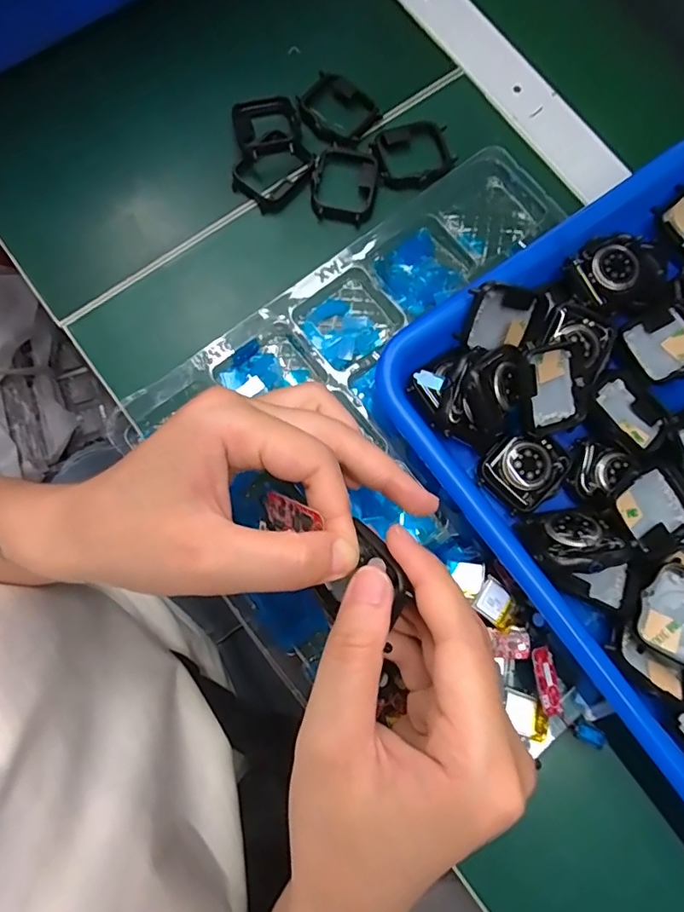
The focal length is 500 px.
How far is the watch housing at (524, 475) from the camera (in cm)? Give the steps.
Opposite edges: (551, 443), (497, 497)
Actual size: about 3.8 cm
Apparent size = sqrt((551 - 497)^2 + (497 - 443)^2) = 76 px
Distance = focal length * actual size / apparent size = 500 * 3.8 / 76 = 25.0 cm
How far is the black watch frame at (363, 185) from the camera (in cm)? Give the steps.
Opposite edges: (343, 147), (343, 223)
Actual size: about 4.4 cm
Apparent size = 223 - 147 = 76 px
Distance = focal length * actual size / apparent size = 500 * 4.4 / 76 = 28.9 cm
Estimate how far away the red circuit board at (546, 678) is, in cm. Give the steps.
Opposite edges: (539, 647), (555, 716)
Actual size: about 3.4 cm
Apparent size = sqrt((555 - 539)^2 + (716 - 647)^2) = 71 px
Distance = focal length * actual size / apparent size = 500 * 3.4 / 71 = 23.9 cm
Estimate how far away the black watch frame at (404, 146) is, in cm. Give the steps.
Opposite edges: (381, 183), (456, 158)
Actual size: about 4.7 cm
Apparent size = sqrt((456 - 381)^2 + (183 - 158)^2) = 79 px
Distance = focal length * actual size / apparent size = 500 * 4.7 / 79 = 29.7 cm
